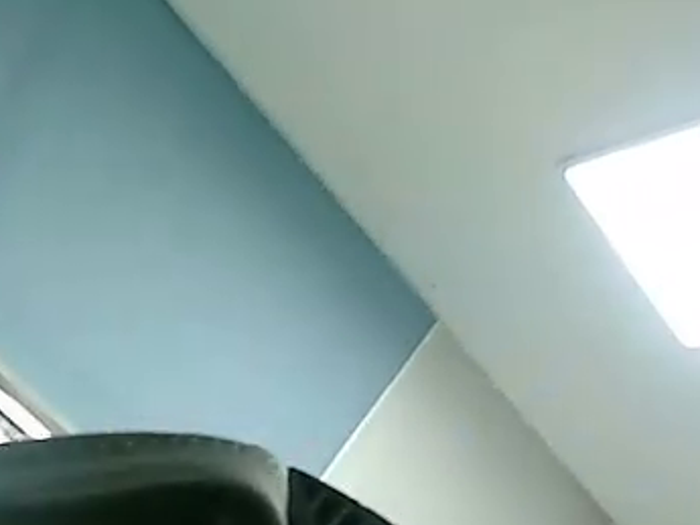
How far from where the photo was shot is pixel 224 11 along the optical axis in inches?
82.83

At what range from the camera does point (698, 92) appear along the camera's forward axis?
1519mm

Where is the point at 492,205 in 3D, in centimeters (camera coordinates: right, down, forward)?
(30.8, -12.2, 202.1)

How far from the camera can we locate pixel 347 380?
7.796ft

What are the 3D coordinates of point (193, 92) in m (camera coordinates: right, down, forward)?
(-0.377, -0.408, 2.245)

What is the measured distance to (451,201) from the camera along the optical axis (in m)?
2.090

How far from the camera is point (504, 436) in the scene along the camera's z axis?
2.549 meters

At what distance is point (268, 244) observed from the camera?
90.77 inches

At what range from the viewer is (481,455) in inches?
99.01

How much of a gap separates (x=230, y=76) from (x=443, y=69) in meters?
0.663

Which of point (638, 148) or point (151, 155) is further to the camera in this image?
point (151, 155)

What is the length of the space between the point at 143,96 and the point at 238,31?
27.6 centimetres

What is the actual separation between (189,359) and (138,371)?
0.415 feet

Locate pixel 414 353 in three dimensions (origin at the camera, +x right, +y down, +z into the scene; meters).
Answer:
(0.176, 0.246, 2.461)

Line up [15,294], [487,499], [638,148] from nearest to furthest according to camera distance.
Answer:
[638,148] → [15,294] → [487,499]

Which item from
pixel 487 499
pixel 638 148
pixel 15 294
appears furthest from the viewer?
pixel 487 499

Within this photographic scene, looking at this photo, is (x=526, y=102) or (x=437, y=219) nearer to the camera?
(x=526, y=102)

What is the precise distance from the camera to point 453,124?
6.296 ft

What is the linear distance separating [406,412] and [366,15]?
107.0cm

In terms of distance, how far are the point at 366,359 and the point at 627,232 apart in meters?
0.838

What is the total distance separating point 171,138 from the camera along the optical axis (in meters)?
2.213

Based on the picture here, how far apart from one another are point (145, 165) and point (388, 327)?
0.755 metres

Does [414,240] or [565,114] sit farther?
[414,240]
